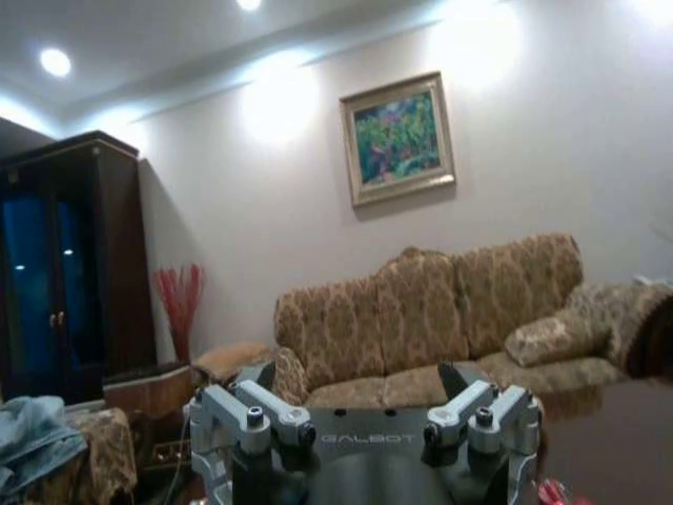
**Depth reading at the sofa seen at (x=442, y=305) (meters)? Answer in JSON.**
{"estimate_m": 2.23}

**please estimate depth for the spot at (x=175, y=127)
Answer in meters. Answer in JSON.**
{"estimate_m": 2.95}

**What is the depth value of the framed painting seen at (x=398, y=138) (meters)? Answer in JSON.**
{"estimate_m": 2.64}

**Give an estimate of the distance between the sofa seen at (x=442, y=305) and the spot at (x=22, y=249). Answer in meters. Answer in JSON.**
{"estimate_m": 3.15}

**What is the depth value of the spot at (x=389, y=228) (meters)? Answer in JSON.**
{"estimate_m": 2.63}

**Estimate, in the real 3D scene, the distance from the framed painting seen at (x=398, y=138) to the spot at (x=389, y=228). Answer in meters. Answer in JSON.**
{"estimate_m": 0.53}

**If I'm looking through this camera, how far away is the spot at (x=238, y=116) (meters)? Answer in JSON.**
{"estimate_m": 2.86}

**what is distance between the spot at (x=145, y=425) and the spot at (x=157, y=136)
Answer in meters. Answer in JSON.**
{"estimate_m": 2.13}

